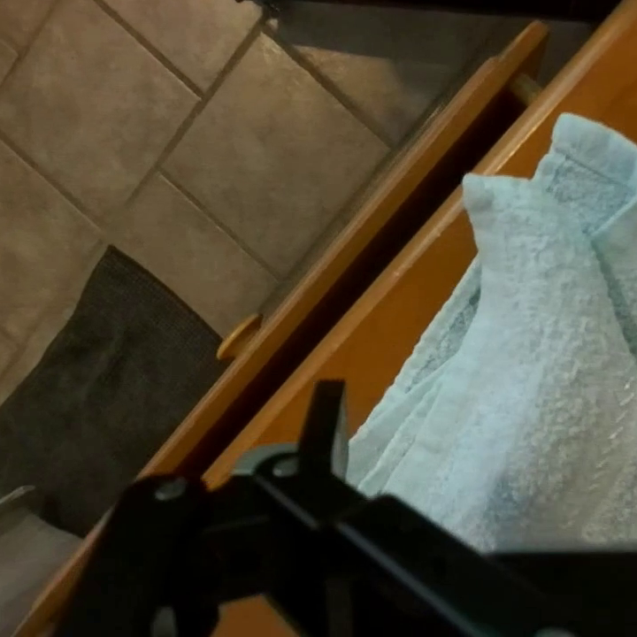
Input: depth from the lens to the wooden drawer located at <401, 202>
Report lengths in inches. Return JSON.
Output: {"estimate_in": 14.4}
